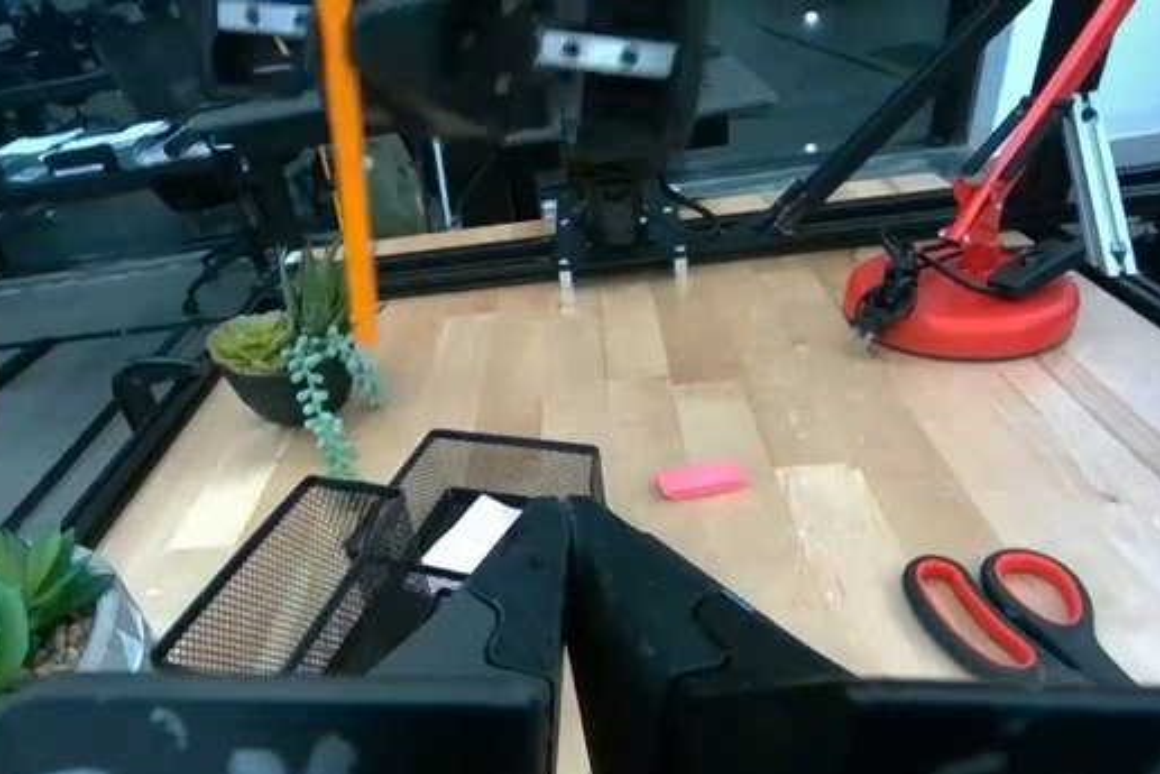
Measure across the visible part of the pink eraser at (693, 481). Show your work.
Physical size ≈ 4.8 cm
Opposite edges: (661, 486), (743, 475)
Apparent size = √((743 − 661)² + (486 − 475)²) = 83 px
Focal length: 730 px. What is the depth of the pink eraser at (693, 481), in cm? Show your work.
Distance = focal length × physical size ÷ apparent size = 730 × 4.8 ÷ 83 = 42.2 cm
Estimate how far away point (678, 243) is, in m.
0.669
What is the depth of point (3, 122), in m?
3.222
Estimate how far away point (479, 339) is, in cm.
62.3
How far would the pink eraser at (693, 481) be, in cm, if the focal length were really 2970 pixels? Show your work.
Distance = focal length × physical size ÷ apparent size = 2970 × 4.8 ÷ 83 = 171.8 cm
